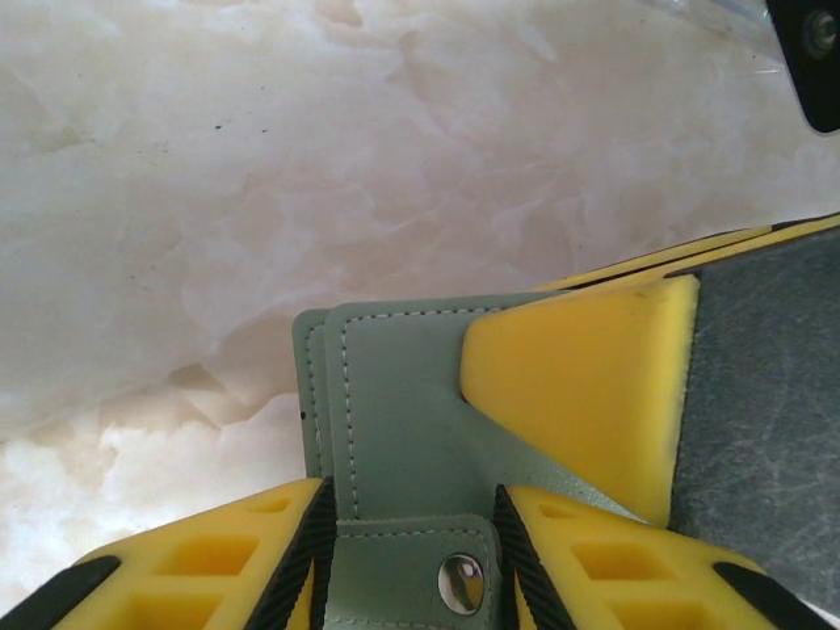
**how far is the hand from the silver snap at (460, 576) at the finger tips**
14 mm

